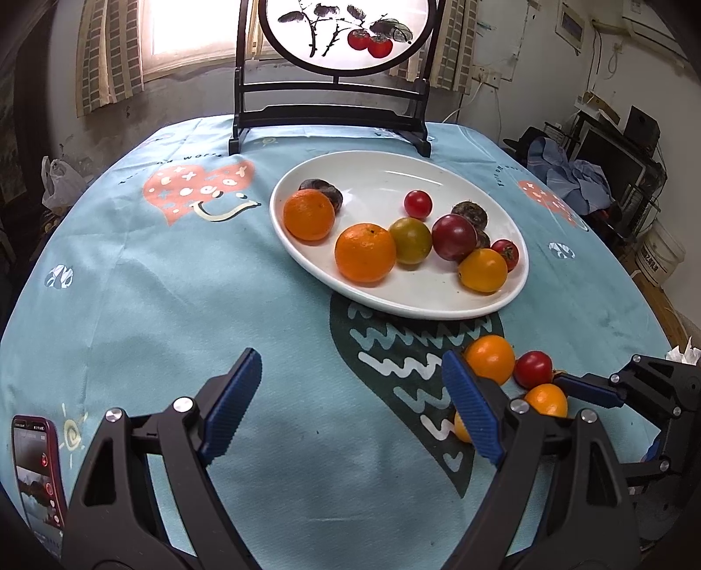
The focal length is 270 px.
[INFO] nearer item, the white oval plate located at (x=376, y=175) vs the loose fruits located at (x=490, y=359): The loose fruits
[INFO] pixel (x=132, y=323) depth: 0.153 m
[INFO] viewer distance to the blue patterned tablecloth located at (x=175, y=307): 0.172 m
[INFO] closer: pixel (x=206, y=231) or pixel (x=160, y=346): Pixel (x=160, y=346)
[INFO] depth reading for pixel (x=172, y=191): 0.266 m
